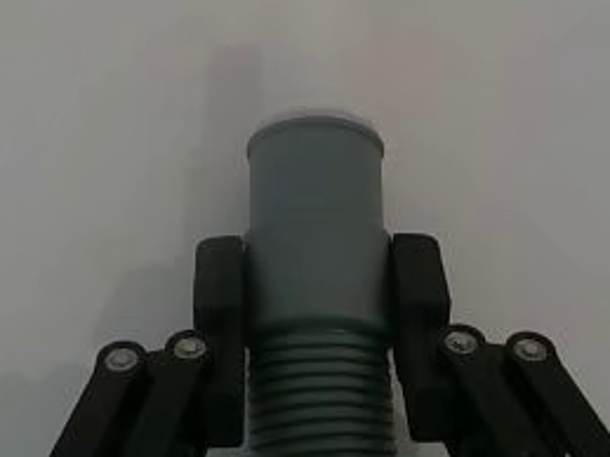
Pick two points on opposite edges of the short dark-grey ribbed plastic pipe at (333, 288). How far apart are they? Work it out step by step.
Actual size ≈ 2.3 cm
Endpoints: (252, 292), (384, 287)
Size in the image = √((384 - 252)² + (292 - 287)²) = 132 px
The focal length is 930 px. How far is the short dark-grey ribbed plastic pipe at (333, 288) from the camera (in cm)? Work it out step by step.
Depth = focal length × actual size / size in the image = 930 × 2.3 / 132 = 16.2 cm
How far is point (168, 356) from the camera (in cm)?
14.8
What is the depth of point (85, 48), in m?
0.23
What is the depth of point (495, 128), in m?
0.21
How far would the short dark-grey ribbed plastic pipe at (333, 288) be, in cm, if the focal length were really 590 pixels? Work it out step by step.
Depth = focal length × actual size / size in the image = 590 × 2.3 / 132 = 10.3 cm
